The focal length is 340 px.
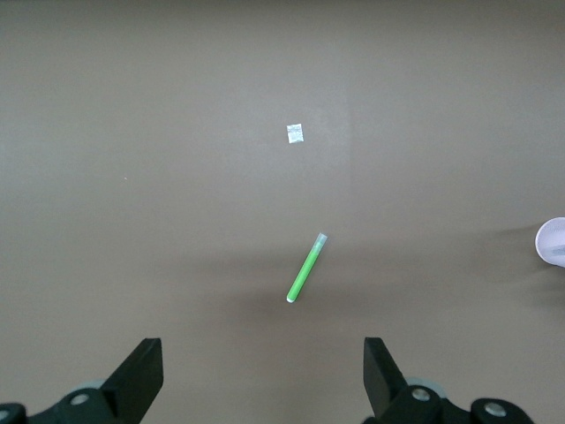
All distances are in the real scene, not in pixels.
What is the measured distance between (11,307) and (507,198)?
0.899 m

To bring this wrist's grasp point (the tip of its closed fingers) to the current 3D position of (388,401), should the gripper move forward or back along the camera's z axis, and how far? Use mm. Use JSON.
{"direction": "back", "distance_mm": 50}

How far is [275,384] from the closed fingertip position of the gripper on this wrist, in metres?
0.514

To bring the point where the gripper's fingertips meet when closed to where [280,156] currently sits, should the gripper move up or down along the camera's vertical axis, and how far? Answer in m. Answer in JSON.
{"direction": "up", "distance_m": 0.162}

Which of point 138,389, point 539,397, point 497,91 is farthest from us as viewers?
point 539,397

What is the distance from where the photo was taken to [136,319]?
0.615 m

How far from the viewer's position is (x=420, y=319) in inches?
23.46

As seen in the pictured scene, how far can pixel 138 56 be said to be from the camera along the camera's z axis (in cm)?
57.1

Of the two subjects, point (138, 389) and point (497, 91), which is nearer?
point (138, 389)

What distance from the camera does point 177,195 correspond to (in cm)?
59.1

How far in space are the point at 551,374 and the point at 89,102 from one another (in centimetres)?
93.0

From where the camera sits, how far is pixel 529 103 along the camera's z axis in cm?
55.4

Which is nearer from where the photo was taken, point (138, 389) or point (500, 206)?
point (138, 389)

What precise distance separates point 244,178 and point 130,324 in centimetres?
33.8

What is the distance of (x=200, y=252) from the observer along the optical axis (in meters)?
0.599

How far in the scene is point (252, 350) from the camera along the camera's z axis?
613 mm

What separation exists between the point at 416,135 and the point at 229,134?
1.021 ft

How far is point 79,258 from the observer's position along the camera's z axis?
0.609m

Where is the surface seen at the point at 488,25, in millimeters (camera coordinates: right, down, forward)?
(327, -306, 545)

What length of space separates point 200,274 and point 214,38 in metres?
0.400

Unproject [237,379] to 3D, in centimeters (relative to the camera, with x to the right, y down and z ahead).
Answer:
(-8.6, 29.7, 61.9)

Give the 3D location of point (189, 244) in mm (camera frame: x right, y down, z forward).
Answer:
(-168, 50, 599)

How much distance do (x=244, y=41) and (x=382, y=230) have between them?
392mm

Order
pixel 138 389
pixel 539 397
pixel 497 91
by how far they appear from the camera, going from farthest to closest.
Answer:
pixel 539 397
pixel 497 91
pixel 138 389

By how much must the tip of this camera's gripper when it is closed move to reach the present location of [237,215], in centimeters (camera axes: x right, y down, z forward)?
(-7.1, -6.2, 42.6)

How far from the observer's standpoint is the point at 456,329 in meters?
0.595
